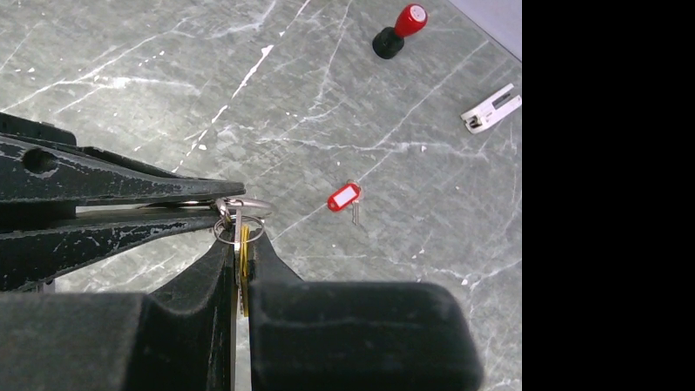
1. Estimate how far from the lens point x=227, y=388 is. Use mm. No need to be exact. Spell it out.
Eighty-two millimetres.
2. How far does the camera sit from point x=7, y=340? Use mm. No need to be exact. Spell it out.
Thirty-one millimetres.
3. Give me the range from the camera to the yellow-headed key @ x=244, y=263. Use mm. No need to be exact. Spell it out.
One hundred three millimetres.
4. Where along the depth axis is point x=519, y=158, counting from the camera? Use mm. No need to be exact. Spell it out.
Five hundred thirty-eight millimetres.
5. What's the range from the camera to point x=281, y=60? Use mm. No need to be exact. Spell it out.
Four hundred sixty millimetres.
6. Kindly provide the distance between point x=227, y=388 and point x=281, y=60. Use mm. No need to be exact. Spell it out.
Four hundred forty-three millimetres.
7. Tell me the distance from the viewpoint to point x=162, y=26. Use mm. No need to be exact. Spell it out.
Four hundred twenty-five millimetres.
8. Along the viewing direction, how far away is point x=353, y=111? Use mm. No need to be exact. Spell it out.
Four hundred seventy-four millimetres.
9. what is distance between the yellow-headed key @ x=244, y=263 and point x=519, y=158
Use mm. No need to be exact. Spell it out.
Six hundred seven millimetres.
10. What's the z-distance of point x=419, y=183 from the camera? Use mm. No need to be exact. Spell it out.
Four hundred eighty-one millimetres.
